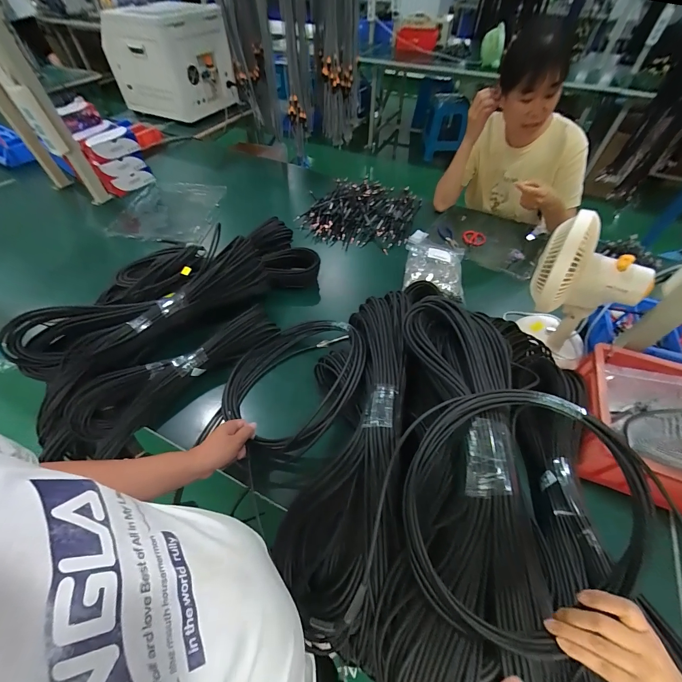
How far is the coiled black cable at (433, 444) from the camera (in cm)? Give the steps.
Opposite edges: (528, 389), (528, 656)
Real size ≈ 32.5 cm
Size in pixels = 656 - 389 = 267 px
Focal length ≈ 320 px
Depth = focal length · real size / size in pixels = 320 · 32.5 / 267 = 39.0 cm
